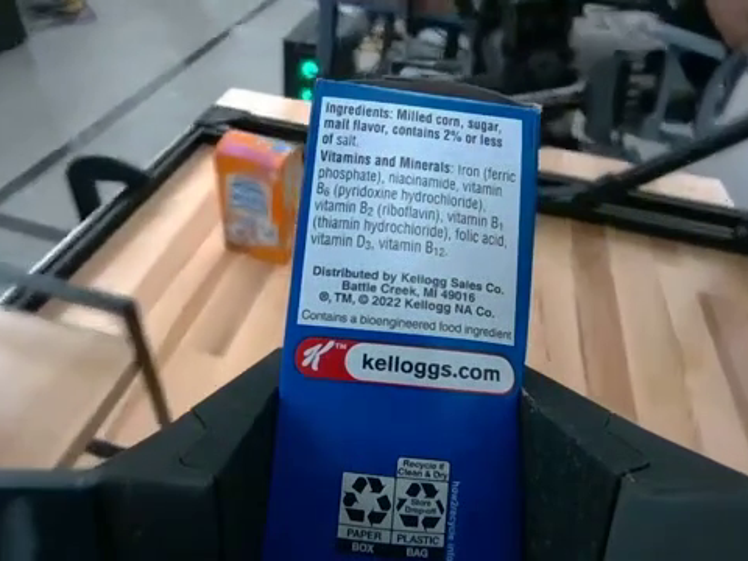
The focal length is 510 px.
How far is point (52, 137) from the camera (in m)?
2.33
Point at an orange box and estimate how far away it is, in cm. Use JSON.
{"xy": [259, 162], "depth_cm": 45.8}
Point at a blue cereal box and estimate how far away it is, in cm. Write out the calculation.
Position in the image: (398, 465)
Edges: (287, 320), (525, 333)
Size in the image = sqrt((525 - 287)^2 + (333 - 320)^2) = 238 px
True size: about 4.1 cm
Distance = focal length * true size / size in the image = 510 * 4.1 / 238 = 8.8 cm
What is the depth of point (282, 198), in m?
0.48
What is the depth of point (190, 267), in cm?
52.4
